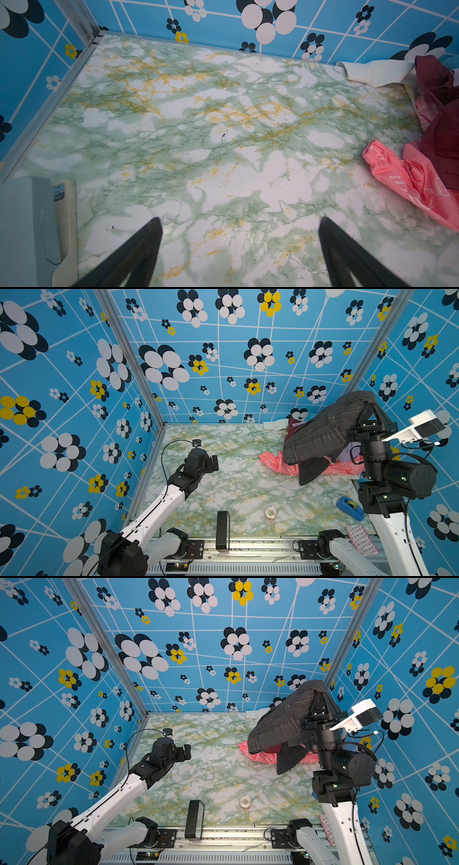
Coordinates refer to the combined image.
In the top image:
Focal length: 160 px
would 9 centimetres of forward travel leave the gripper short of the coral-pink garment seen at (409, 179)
yes

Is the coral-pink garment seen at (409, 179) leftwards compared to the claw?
no

